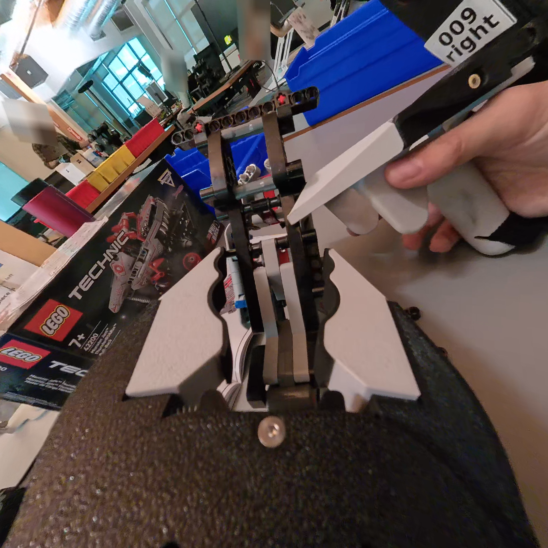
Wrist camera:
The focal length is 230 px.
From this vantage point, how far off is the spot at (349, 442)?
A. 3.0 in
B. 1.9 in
B
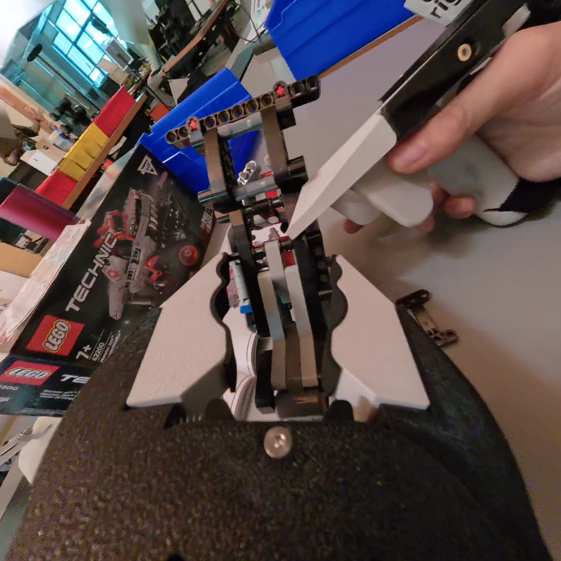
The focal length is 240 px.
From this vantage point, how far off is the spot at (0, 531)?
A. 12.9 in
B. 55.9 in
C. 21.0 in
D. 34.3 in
A
